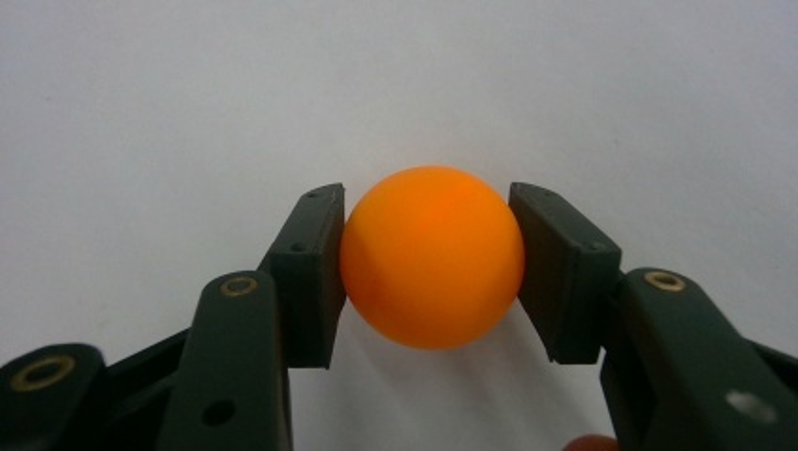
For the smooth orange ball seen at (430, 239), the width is 41 millimetres.
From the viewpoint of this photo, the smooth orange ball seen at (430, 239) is 84 millimetres away.
